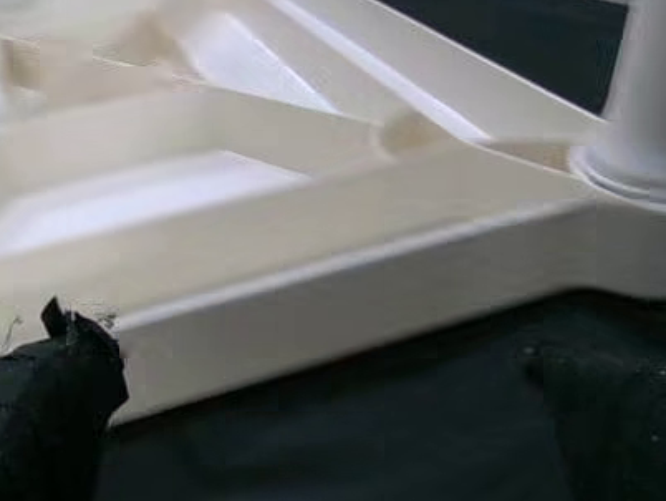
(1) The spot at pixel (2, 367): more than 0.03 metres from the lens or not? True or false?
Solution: True.
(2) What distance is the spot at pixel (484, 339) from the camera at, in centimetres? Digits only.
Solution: 19.6
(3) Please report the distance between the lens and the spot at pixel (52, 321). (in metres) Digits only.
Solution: 0.101
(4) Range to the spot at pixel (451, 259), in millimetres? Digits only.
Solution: 188
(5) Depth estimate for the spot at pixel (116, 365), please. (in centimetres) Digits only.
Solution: 10.1
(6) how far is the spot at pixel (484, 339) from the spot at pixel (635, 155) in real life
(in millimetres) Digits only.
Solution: 65
